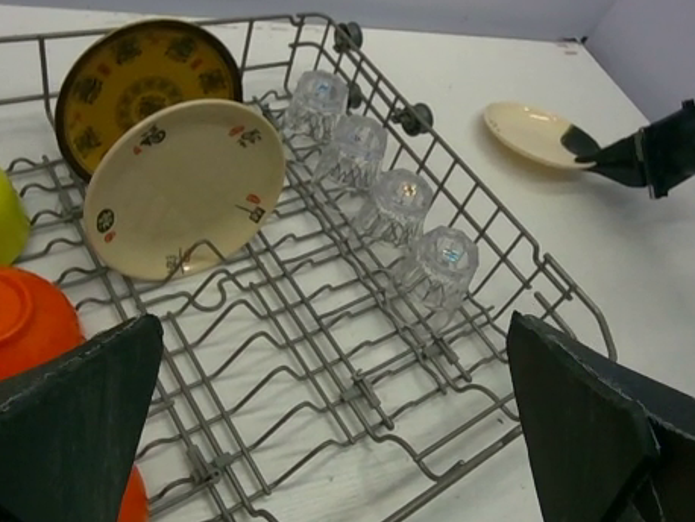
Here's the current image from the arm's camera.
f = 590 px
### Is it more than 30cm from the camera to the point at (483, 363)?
Yep

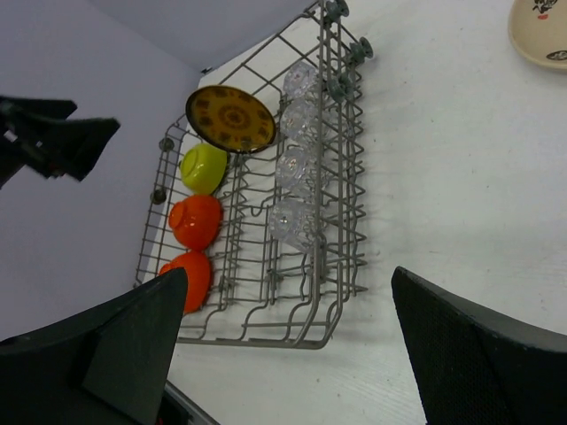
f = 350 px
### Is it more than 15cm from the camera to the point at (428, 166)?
Yep

